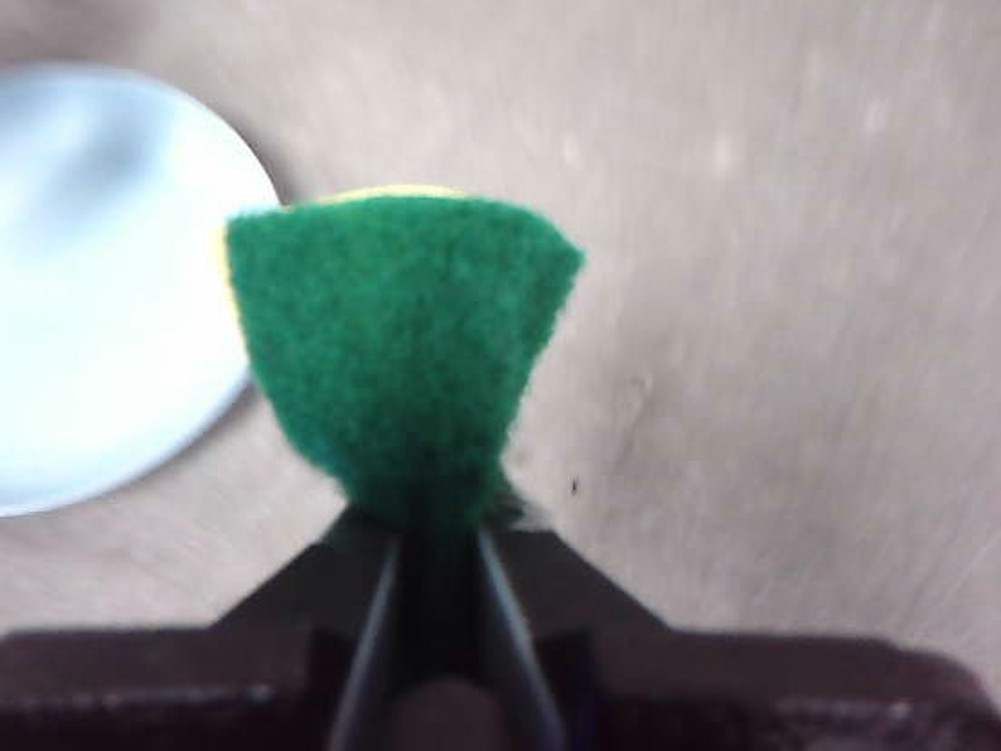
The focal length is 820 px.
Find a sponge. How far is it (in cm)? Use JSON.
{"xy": [398, 314], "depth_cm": 10.8}
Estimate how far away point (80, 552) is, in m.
0.307
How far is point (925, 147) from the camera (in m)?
0.407
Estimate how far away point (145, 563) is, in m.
0.306
